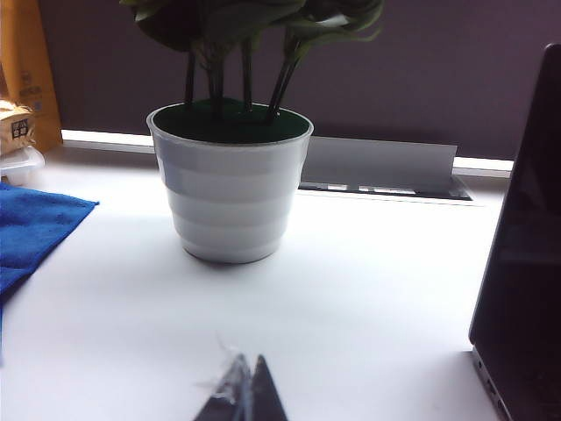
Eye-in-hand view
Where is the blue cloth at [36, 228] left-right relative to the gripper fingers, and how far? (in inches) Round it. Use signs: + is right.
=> -10
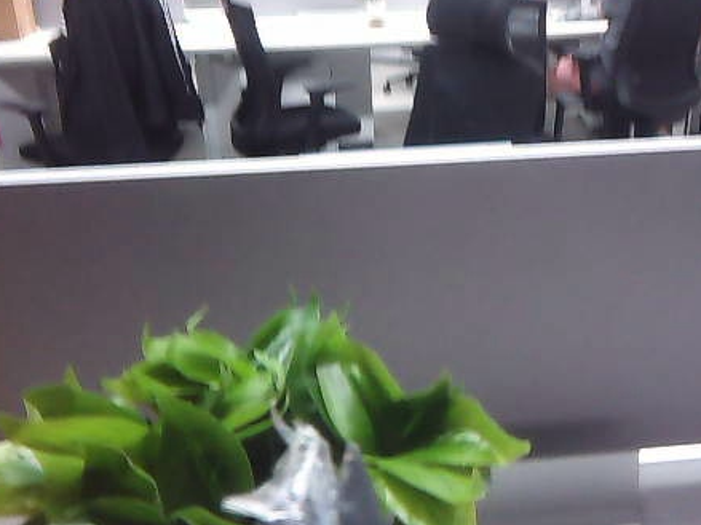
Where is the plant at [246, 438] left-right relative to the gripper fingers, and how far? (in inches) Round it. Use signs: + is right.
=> -3
